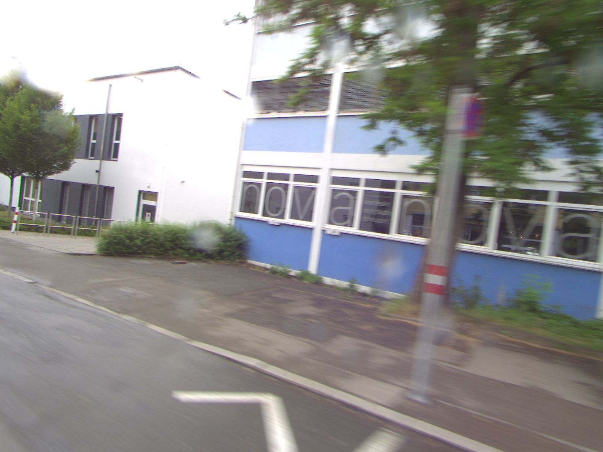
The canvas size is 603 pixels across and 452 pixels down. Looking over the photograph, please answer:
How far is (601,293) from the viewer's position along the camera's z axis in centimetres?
850

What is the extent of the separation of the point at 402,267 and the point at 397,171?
2.87 meters

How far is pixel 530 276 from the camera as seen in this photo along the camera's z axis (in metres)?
9.16

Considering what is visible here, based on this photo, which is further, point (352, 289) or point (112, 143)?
point (112, 143)

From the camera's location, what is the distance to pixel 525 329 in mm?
6401

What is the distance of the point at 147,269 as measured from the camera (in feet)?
30.8

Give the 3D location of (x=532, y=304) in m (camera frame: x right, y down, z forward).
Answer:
(5.33, 1.73, 8.27)

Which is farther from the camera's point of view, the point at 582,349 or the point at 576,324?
the point at 576,324

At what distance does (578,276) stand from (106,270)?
11.3 m

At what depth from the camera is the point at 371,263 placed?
11785mm

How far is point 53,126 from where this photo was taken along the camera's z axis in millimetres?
17987

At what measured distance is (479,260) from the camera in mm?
10047

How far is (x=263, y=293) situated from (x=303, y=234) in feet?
18.9

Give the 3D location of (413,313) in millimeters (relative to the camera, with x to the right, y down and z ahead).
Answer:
(1974, 1495, 6431)

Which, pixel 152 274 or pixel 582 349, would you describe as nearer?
pixel 582 349

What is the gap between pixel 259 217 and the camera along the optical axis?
47.5 feet

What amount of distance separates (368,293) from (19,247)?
1007 centimetres

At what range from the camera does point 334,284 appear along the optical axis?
473 inches

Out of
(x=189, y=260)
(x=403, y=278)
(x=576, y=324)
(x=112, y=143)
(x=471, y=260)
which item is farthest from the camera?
(x=112, y=143)

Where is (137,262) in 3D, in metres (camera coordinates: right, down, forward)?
(-4.43, 0.97, 10.29)

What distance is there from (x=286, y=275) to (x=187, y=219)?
10.4 m

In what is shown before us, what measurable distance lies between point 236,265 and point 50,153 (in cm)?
1123

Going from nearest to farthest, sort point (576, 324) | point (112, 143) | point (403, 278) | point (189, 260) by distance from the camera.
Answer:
point (576, 324), point (403, 278), point (189, 260), point (112, 143)
